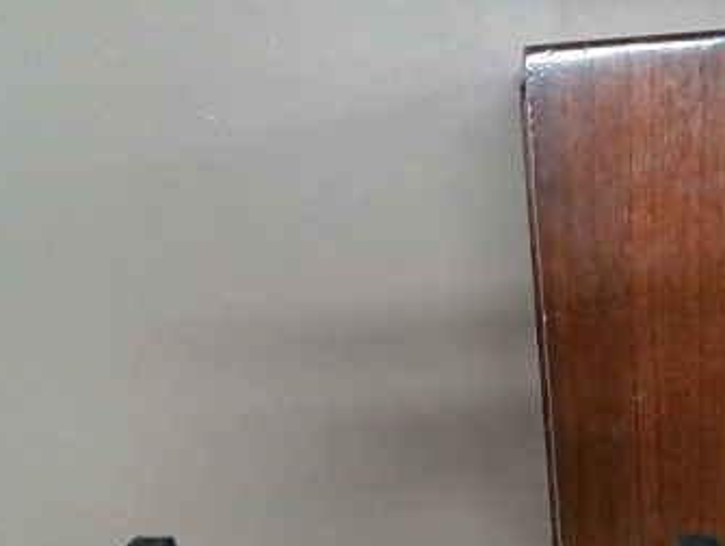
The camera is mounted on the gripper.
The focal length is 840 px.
Please estimate how far the surface at x=462, y=529 lies from the surface at x=658, y=334.
(A) 0.531 m
(B) 0.301 m
B
the camera and the surface at x=128, y=105 more than 0.3 m apart?
(A) Yes
(B) No
A
Is the surface at x=658, y=334 more in the foreground than the surface at x=206, y=464?
(A) Yes
(B) No
A
In the actual world, the surface at x=211, y=252 is how far from the surface at x=299, y=300?
(A) 0.028 m
(B) 0.044 m
(C) 0.068 m
C
What distance separates the surface at x=682, y=131 from the camera?
(A) 0.163 m
(B) 0.327 m
B
Estimate the true distance between the surface at x=128, y=105 and the surface at x=682, y=131.
(A) 0.648 m
(B) 0.383 m
(C) 1.098 m
(D) 1.860 m
B
camera to the surface at x=211, y=252 distance pls
(A) 0.588 m
(B) 2.146 m
(C) 1.123 m
(D) 4.100 m
A
